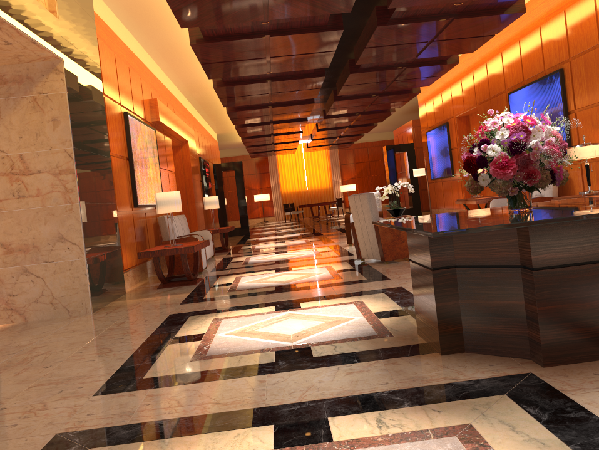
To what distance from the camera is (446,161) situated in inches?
588

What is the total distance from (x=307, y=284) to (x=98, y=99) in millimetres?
3527

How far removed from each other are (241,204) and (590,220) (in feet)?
53.5

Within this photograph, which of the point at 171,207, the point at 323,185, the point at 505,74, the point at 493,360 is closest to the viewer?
the point at 493,360

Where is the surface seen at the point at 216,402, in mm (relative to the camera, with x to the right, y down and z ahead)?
(-414, 889, 2820)

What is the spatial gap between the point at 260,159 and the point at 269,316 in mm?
25835

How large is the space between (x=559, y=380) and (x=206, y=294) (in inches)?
177

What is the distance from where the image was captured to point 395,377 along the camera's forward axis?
289 cm

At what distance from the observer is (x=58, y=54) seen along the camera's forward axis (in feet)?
18.8

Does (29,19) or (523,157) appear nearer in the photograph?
(523,157)

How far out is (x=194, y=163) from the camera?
1438cm

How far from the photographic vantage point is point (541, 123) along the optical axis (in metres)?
3.19

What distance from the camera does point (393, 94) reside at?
1356 cm

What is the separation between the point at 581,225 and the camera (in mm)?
2765

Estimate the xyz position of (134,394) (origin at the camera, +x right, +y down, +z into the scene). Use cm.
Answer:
(-91, 93, 310)

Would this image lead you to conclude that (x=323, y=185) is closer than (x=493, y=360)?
No

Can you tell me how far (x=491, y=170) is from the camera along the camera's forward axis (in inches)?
125

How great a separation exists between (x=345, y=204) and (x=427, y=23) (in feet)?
74.5

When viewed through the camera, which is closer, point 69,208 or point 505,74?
point 69,208

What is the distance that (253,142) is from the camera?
2044cm

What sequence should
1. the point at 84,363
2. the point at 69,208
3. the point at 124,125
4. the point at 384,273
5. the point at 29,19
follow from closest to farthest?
1. the point at 84,363
2. the point at 29,19
3. the point at 69,208
4. the point at 384,273
5. the point at 124,125

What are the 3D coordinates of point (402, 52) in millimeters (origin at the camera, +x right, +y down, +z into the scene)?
(1754, -2945, 9361)

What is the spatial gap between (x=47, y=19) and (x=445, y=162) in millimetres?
11523
